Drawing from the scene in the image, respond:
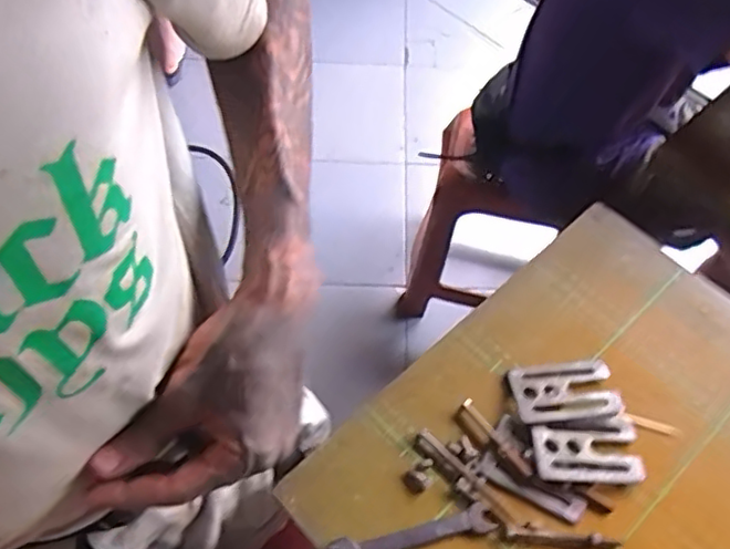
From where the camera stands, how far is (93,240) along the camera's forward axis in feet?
0.823

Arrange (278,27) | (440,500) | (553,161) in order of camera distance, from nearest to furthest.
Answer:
(278,27) < (440,500) < (553,161)

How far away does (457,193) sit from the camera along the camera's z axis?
1.334 meters

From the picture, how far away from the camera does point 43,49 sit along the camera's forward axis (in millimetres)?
198

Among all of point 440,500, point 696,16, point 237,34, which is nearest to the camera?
point 237,34

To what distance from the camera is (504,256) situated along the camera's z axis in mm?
1619

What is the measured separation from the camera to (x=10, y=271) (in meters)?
0.229

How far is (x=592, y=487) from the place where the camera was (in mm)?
495

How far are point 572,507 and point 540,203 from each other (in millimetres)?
774

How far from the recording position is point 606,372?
0.550 metres

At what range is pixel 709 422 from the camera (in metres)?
0.531

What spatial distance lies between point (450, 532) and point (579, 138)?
2.476 feet

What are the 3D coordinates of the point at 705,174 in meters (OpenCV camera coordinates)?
(0.335, -0.099, 0.667)

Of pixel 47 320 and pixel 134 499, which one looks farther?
pixel 134 499

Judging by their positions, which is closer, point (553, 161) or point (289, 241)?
point (289, 241)

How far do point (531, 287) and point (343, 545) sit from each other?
0.891ft

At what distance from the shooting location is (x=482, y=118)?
120.8 centimetres

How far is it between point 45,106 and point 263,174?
0.173 m

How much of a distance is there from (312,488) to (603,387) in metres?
0.244

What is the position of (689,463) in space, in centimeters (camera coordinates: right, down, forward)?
(24.7, 14.3, 51.4)

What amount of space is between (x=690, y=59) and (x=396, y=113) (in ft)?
3.988

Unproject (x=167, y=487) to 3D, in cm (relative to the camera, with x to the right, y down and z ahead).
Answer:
(-10.4, 11.3, 35.3)

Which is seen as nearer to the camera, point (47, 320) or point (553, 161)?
point (47, 320)
